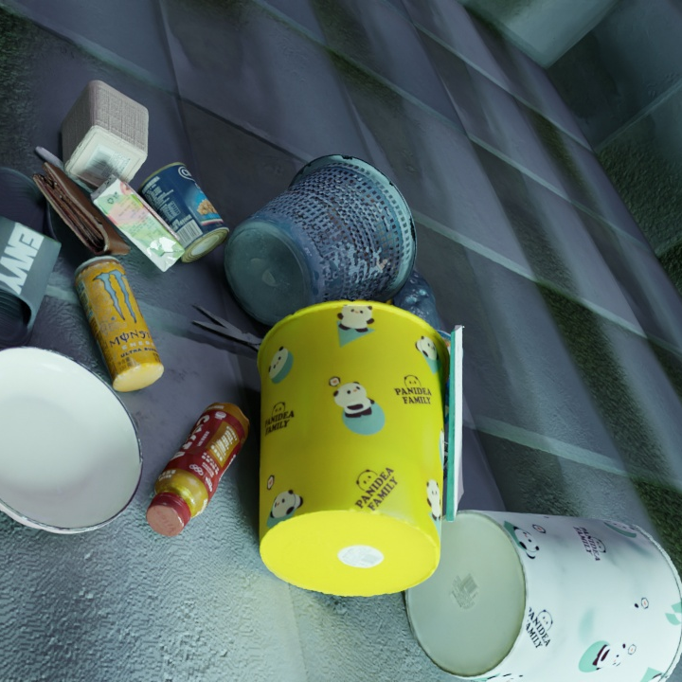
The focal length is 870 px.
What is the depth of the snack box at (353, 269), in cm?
137.9
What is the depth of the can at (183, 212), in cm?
113.7
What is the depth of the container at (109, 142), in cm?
108.9
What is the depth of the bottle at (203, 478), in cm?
90.2
